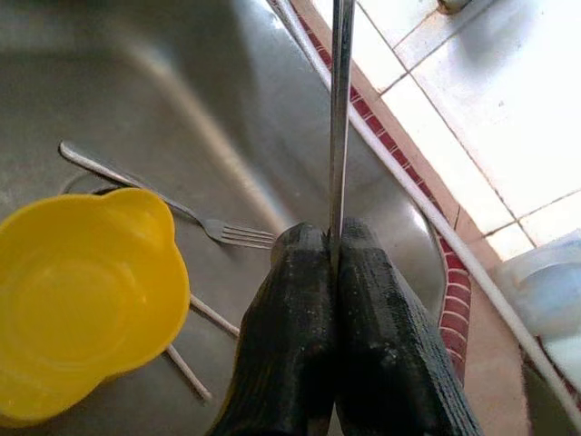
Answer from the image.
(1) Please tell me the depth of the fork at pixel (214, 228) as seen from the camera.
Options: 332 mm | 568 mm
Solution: 332 mm
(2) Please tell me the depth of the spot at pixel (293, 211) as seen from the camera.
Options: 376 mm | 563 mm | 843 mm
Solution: 376 mm
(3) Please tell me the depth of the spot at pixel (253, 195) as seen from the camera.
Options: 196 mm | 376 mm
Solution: 376 mm
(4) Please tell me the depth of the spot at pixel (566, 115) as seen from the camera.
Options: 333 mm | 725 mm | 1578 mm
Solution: 333 mm
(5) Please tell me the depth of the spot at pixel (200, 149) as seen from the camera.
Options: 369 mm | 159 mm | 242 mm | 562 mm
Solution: 369 mm
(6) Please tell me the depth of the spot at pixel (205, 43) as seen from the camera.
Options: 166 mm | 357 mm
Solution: 357 mm
